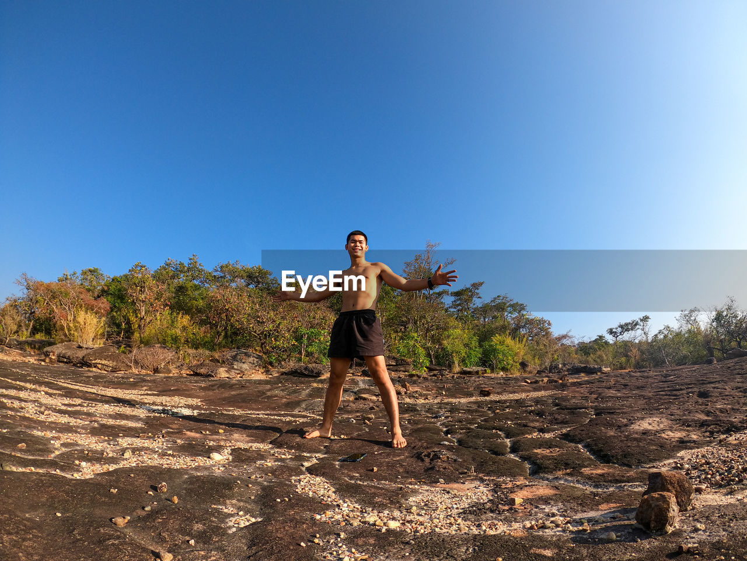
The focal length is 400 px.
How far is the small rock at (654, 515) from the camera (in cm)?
174.9
